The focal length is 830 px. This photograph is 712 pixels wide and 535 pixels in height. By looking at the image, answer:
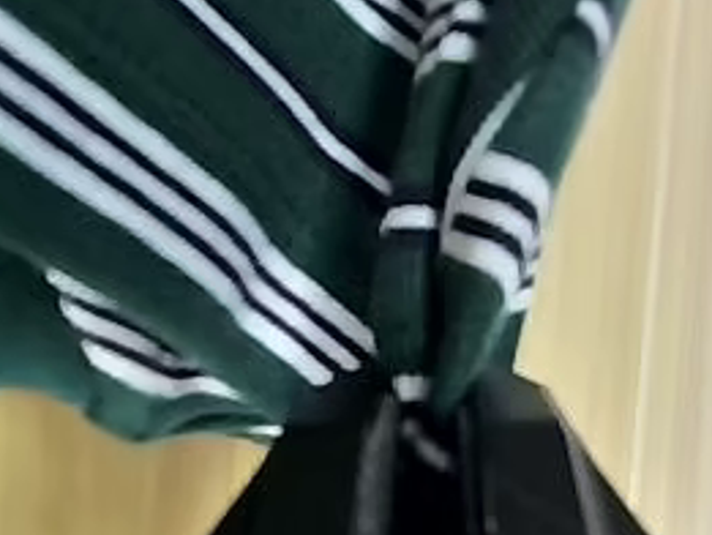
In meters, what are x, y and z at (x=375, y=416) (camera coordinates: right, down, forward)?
(0.002, 0.014, 0.076)

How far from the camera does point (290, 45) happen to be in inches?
4.66

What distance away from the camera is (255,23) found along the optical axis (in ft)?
0.383

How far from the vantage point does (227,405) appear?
0.366 ft

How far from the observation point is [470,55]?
0.111 metres

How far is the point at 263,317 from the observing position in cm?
10.8

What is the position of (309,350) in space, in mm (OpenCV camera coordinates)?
(-6, 11, 108)

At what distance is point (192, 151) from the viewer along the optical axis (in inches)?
4.24

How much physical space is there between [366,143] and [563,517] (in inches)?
2.58

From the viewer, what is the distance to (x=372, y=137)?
0.386 feet

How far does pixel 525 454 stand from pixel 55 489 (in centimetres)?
7.4

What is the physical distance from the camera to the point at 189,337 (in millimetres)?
108

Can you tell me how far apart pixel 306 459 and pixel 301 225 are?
0.149 ft

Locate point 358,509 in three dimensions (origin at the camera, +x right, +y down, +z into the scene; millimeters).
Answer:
(0, 20, 66)

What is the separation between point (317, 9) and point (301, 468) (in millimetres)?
75

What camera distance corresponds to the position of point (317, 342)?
10.8 centimetres

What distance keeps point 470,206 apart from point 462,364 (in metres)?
0.019
